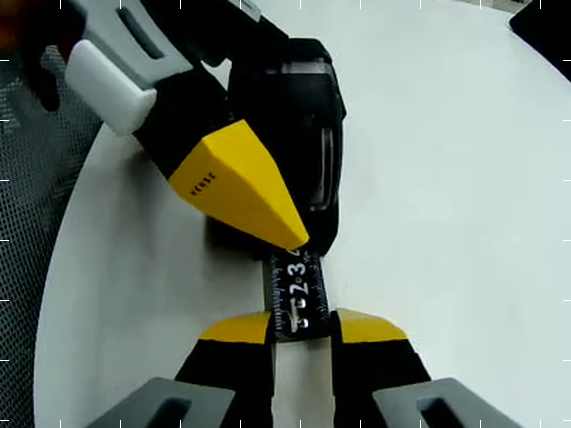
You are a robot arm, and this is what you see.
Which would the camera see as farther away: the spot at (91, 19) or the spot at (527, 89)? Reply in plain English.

It's the spot at (527, 89).

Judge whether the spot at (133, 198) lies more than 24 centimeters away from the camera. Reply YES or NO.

NO

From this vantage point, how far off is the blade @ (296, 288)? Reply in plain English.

It's roughly 12.5 centimeters from the lens.

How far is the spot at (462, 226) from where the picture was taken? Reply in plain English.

Depth: 14.9 centimeters.

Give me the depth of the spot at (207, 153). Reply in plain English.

Its depth is about 8.7 centimeters.

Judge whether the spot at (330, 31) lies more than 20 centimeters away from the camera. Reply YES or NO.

YES

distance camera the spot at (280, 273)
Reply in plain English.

13.0 centimeters or so.

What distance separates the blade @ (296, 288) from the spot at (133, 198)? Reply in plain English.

About 11.7 centimeters.

